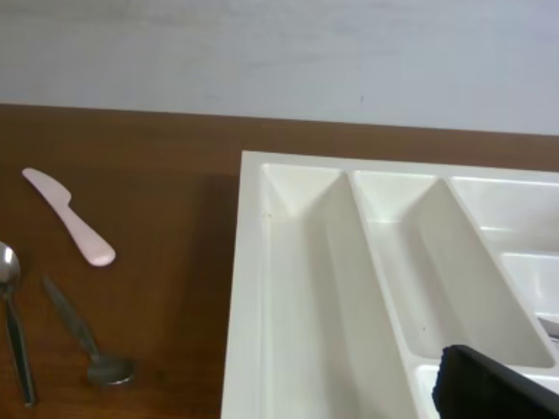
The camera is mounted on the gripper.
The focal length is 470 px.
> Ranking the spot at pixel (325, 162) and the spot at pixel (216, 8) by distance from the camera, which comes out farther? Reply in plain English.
As for the spot at pixel (325, 162) and the spot at pixel (216, 8), the farther away is the spot at pixel (216, 8).
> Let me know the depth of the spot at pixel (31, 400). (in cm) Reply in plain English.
The spot at pixel (31, 400) is at a depth of 25.4cm.
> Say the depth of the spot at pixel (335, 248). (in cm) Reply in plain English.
The camera depth at the spot at pixel (335, 248) is 40.0cm.
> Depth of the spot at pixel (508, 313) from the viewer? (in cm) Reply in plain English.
The z-distance from the camera to the spot at pixel (508, 313) is 30.7cm.
